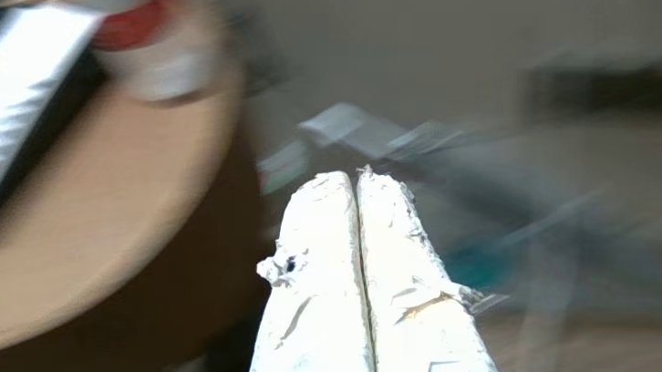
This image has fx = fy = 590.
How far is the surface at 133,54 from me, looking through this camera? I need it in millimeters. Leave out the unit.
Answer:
449
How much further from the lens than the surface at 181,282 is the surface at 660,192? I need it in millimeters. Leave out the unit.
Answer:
383
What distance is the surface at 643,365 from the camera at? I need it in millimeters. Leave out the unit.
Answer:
872
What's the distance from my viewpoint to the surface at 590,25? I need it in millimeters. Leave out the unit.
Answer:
626
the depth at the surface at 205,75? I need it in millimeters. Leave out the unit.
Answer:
503
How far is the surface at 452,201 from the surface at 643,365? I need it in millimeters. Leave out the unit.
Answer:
384
